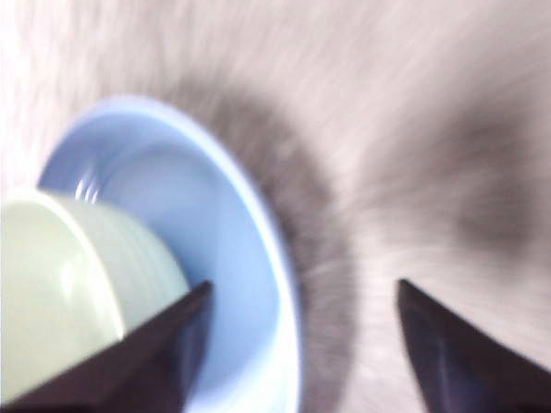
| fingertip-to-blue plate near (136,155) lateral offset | left: 89 millimeters |
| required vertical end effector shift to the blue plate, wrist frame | up: 11 millimeters |
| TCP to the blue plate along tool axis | 111 millimeters |
